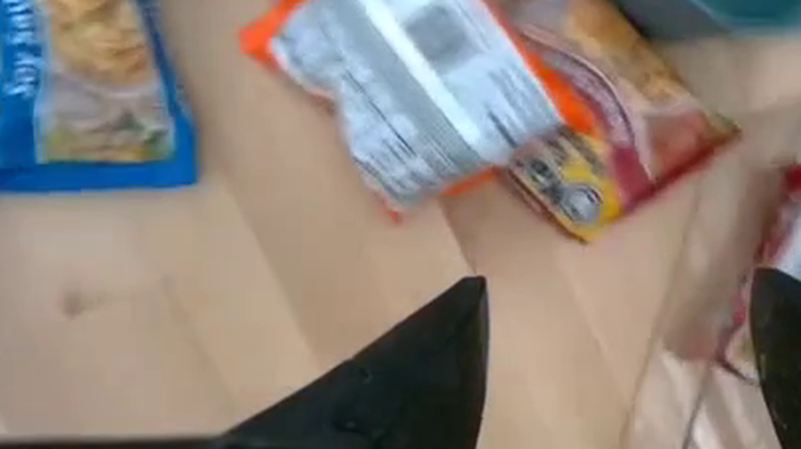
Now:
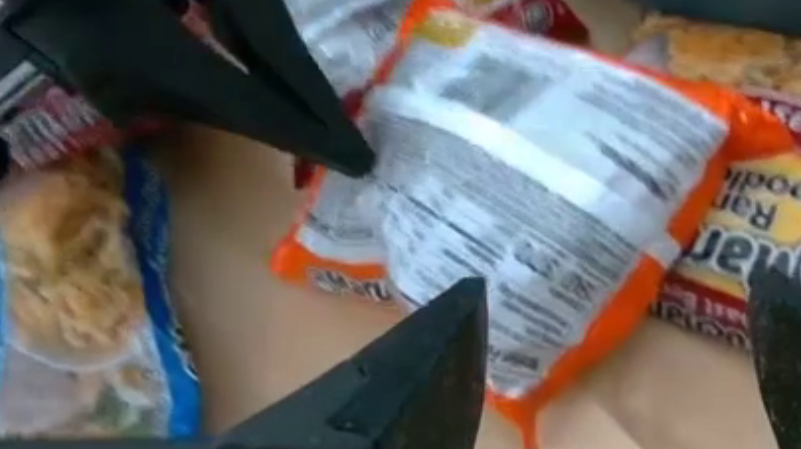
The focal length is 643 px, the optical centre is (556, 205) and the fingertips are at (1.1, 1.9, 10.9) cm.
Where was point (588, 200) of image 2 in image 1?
[472, 140]
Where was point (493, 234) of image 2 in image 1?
[414, 141]
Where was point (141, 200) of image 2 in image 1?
out of view
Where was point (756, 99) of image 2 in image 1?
[595, 83]
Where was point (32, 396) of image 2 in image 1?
[73, 104]
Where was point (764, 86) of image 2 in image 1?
[605, 70]
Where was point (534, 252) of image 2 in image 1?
[435, 159]
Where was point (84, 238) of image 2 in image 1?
[103, 0]
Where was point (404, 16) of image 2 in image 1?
out of view
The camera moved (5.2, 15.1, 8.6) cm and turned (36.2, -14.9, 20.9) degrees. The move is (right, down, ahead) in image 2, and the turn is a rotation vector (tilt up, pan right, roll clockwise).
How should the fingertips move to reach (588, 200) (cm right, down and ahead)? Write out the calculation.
Match in image 1: (472, 140)
Lens distortion: small
With the camera's turn undone = (472, 140) rotated by (-36.2, 14.9, -20.9) degrees = (707, 583)
Shift in y = 583 − 200 = 383 px
Pixels from centre = 583 − 205 = 378 px
Depth = (focal length × move down − pixels from centre × move ahead) / shift = (643 × 15.1 − 378 × 8.6) / 383 = (9709.3 − 3250.8) / 383 = 6458.5 / 383 = 16.9 cm
Right of the camera = (x − centre x) × depth / focal length = (588 − 556) × 16.9 / 643 = 0.8 cm
Down from the camera = (y − centre y) × depth / focal length = (200 − 205) × 16.9 / 643 = -0.1 cm
Offset = (right, down, depth) − fingertips = (0.8, -0.1, 16.9) − (1.1, 1.9, 10.9) = (-0.3, -2.0, 6.0) cm
Between the fingers? no
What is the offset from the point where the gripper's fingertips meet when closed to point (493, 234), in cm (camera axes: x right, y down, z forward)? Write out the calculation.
Match in image 1: (414, 141)
Lens distortion: small
With the camera's turn undone = (414, 141) rotated by (-36.2, 14.9, -20.9) degrees = (645, 606)
Shift in y = 606 − 234 = 372 px
Pixels from centre = 606 − 205 = 401 px
Depth = (focal length × move down − pixels from centre × move ahead) / shift = (643 × 15.1 − 401 × 8.6) / 372 = (9709.3 − 3448.6) / 372 = 6260.7 / 372 = 16.8 cm
Right of the camera = (x − centre x) × depth / focal length = (493 − 556) × 16.8 / 643 = -1.6 cm
Down from the camera = (y − centre y) × depth / focal length = (234 − 205) × 16.8 / 643 = 0.8 cm
Offset = (right, down, depth) − fingertips = (-1.6, 0.8, 16.8) − (1.1, 1.9, 10.9) = (-2.7, -1.1, 5.9) cm
Between the fingers? no
